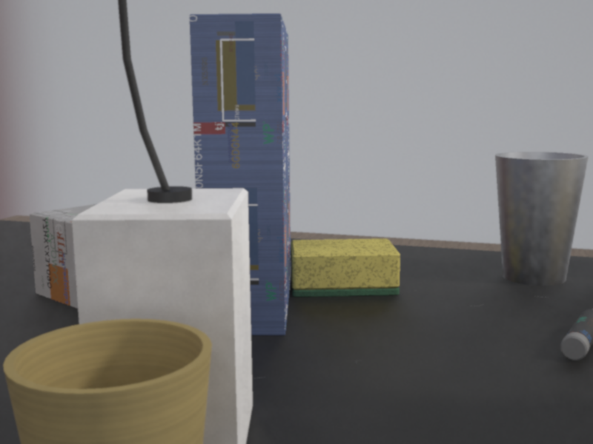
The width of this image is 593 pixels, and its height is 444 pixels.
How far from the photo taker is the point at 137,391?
0.20 metres

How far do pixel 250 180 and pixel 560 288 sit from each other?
0.974 feet

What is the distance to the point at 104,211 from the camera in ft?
0.94

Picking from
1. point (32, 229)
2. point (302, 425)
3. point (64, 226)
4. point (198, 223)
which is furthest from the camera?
point (32, 229)

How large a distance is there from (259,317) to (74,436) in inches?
11.13

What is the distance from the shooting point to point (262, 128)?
1.500 feet

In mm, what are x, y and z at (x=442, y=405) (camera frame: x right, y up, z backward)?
(79, -99, -375)

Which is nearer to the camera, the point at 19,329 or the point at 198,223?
the point at 198,223

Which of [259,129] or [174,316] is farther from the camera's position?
[259,129]

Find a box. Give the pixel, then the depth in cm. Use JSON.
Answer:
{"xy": [247, 141], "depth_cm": 45.9}

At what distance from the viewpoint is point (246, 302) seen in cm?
34.1

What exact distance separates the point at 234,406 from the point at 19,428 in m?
0.10

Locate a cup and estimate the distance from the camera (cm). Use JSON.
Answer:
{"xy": [538, 213], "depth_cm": 58.4}

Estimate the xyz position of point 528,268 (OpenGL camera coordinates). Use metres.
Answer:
(0.200, -0.041, -0.600)

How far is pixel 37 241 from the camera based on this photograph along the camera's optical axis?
57.5 cm

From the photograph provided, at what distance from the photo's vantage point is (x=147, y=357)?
0.849ft

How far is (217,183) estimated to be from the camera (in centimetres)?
46.4

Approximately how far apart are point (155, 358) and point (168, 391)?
0.173 ft

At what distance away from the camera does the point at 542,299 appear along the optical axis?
562 mm

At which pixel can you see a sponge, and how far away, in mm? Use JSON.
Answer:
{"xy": [344, 268], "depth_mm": 570}
